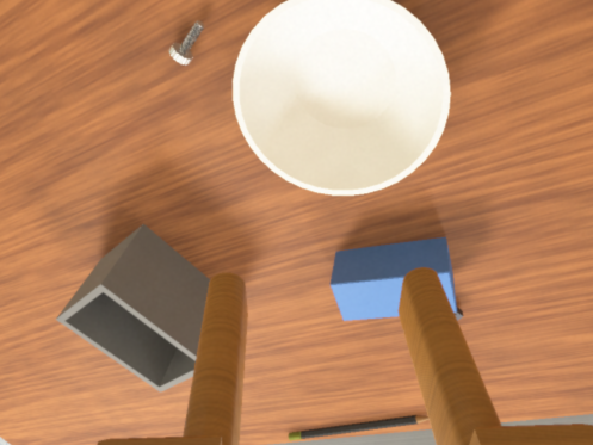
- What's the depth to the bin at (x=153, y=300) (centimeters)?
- 31.7 centimeters
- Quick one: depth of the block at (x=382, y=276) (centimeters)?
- 29.1 centimeters
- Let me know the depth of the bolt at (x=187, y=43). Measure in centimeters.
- 24.9 centimeters
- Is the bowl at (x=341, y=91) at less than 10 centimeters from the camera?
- No
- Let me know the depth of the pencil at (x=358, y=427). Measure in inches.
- 17.3 inches
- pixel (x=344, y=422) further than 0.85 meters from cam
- No
